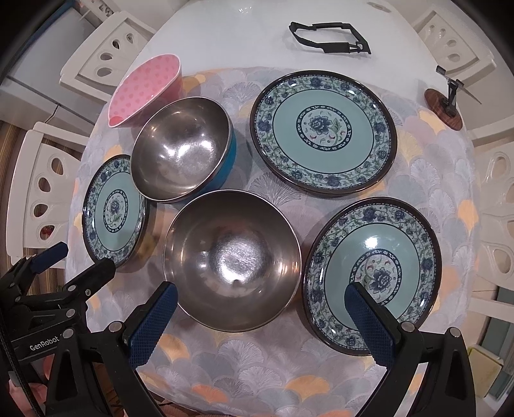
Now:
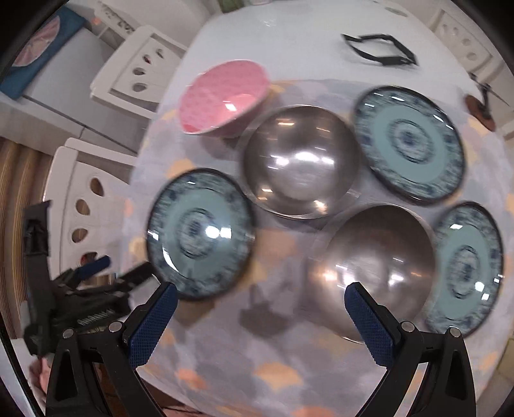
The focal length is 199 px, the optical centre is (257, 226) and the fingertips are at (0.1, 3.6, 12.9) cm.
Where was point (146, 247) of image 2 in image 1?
[82, 221]
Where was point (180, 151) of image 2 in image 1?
[116, 137]
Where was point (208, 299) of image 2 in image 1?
[117, 267]
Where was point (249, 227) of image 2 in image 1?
[146, 207]
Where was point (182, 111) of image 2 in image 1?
[115, 104]
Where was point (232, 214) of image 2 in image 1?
[138, 195]
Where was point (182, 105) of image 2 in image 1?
[116, 98]
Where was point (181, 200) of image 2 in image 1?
[108, 182]
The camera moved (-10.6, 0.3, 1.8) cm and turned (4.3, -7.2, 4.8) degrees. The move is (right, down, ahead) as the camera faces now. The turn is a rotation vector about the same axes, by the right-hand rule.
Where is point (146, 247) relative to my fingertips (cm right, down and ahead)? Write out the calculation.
In image 1: (82, 221)
Lens distortion: too large to triangulate
Depth by eye ~ 27.3 cm
Right of the camera ~ -17.2 cm
Down from the camera ~ 3.3 cm
Offset = (right, down, depth) - fingertips = (-17.2, 3.3, 27.3) - (0.1, 3.6, 12.9) = (-17.3, -0.3, 14.4) cm
Is that point where the fingertips would close? no
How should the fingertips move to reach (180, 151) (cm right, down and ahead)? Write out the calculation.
In image 1: (116, 137)
Lens distortion: too large to triangulate
Depth by eye ~ 28.5 cm
Right of the camera ~ -12.3 cm
Down from the camera ~ -12.1 cm
Offset = (right, down, depth) - fingertips = (-12.3, -12.1, 28.5) - (0.1, 3.6, 12.9) = (-12.4, -15.7, 15.6) cm
Is that point where the fingertips would close? no
